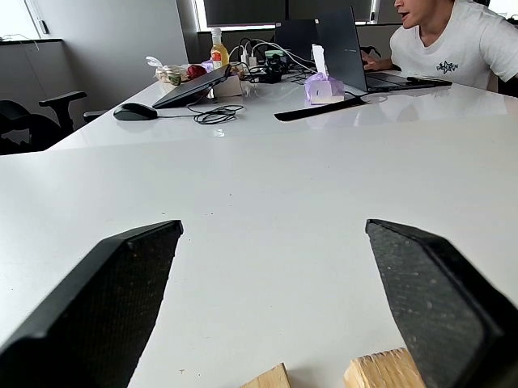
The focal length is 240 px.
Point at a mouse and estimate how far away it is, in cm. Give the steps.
Pixel: (130, 111)
Edges: (114, 111), (156, 111)
Size in pixels = 156 − 114 = 42 px
Actual size ≈ 10.4 cm
Distance = focal length × actual size ÷ size in pixels = 240 × 10.4 ÷ 42 = 59.4 cm
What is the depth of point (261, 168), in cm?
37.8
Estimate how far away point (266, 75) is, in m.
1.03
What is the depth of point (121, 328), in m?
0.06
